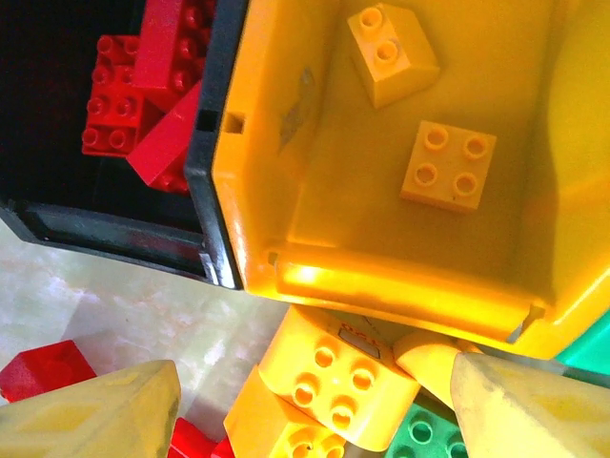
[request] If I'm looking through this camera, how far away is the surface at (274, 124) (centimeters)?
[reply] 12.6cm from the camera.
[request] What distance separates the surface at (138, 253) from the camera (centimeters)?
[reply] 16.7cm or so.
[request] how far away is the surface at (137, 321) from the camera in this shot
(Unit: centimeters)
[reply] It's 20.2cm away.
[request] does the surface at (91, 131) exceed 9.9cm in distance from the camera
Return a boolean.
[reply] True
